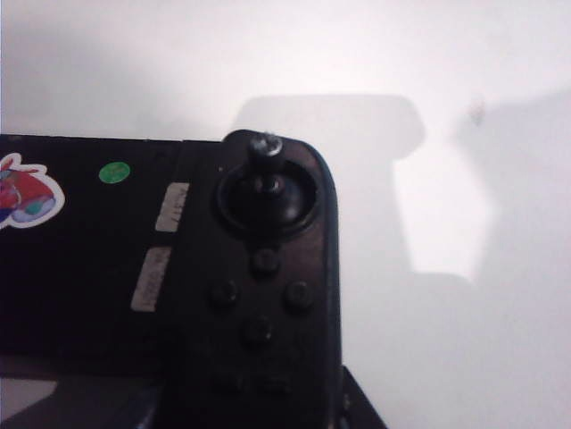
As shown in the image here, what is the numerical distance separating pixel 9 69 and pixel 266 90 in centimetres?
13.3

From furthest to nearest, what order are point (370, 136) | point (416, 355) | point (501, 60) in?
1. point (501, 60)
2. point (370, 136)
3. point (416, 355)

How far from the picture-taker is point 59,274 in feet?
0.38

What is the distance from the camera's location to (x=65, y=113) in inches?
7.55

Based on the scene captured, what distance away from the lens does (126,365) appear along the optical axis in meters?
0.10

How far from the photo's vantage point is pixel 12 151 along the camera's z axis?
0.476ft

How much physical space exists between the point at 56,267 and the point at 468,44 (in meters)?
0.22

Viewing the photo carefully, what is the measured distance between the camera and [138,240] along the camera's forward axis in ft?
0.40

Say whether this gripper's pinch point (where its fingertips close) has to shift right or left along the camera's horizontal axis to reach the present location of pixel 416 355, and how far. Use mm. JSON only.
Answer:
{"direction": "right", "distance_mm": 51}

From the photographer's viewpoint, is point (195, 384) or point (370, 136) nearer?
point (195, 384)

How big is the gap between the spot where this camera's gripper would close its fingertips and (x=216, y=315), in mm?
15

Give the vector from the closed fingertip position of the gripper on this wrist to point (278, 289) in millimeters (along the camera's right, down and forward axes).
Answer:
(6, -18, 4)

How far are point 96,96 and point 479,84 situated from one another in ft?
0.62

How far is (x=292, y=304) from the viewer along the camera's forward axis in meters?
0.10

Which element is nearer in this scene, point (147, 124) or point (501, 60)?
point (147, 124)

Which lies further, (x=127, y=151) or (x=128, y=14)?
(x=128, y=14)

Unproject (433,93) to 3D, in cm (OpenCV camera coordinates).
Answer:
(7.0, -5.9, 19.9)

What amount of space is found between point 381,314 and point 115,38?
0.20 metres

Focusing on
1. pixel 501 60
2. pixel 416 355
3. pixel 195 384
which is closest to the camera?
pixel 195 384

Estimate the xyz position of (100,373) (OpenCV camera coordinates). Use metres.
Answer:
(-0.050, 0.042, 0.107)

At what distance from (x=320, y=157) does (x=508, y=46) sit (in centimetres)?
15.5

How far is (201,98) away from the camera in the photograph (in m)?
0.20

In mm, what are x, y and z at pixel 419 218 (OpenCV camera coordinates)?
(52, 2, 162)

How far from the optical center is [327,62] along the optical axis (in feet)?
0.69

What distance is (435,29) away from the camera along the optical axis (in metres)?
0.23

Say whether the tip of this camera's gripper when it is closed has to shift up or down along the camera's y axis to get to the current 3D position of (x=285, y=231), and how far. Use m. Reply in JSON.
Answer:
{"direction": "up", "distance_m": 0.032}

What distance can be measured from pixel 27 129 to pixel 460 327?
20.1 centimetres
